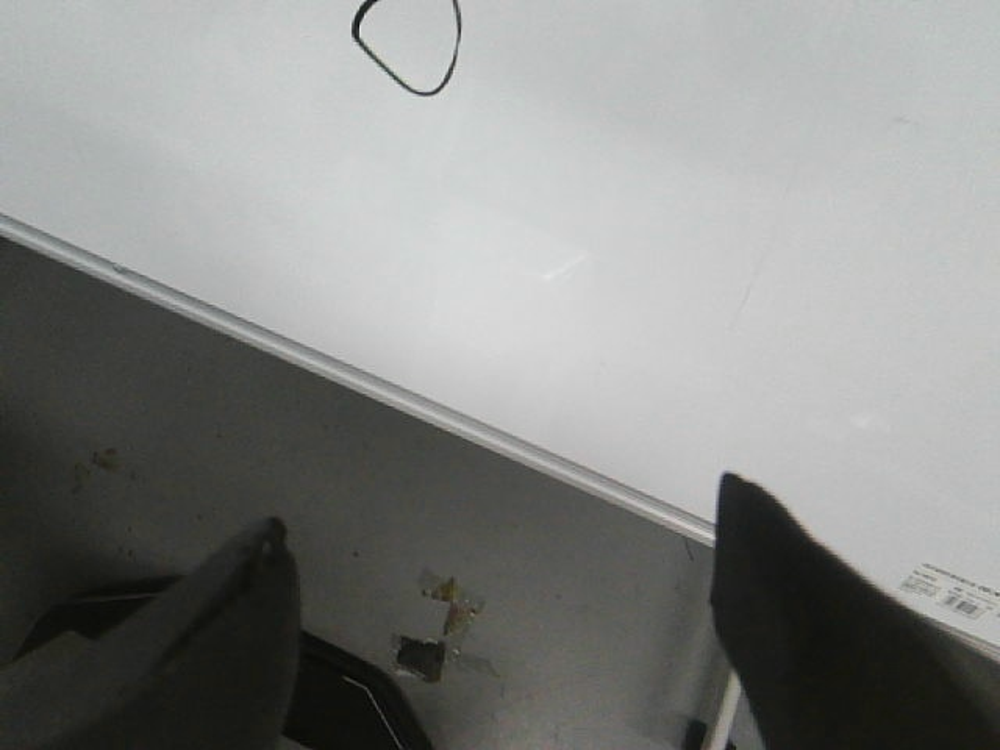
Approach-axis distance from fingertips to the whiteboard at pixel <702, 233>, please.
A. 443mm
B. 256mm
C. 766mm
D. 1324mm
B
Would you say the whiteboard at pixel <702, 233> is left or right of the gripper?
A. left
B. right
B
